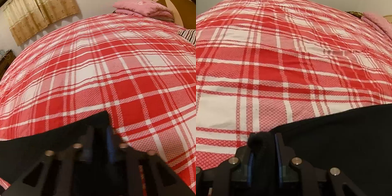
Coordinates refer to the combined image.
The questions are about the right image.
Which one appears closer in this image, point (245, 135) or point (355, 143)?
point (245, 135)

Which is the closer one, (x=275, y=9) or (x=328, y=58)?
(x=328, y=58)

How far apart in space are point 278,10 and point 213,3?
6.091ft

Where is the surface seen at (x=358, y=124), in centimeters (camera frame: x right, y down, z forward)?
(9.2, 3.4, 15.7)

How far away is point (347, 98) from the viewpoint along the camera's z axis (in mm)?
187

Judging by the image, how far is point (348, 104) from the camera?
179 millimetres

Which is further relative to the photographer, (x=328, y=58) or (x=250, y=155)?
(x=328, y=58)

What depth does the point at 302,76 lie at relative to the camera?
18.3cm

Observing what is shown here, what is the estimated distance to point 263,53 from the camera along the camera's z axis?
18.8 cm

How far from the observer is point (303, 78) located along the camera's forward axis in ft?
0.59

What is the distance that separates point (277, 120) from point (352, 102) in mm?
126

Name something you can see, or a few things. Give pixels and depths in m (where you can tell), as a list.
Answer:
- folded pink quilt (387, 28)
- black pants (362, 139): 0.142 m

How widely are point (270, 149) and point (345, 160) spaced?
8.4cm

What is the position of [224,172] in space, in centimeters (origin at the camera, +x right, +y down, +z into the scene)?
(-3.8, 4.4, 5.5)

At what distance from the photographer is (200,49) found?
150mm

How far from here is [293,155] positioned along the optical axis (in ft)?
0.28

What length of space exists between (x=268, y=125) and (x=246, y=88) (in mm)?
50

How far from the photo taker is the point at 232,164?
0.06 metres
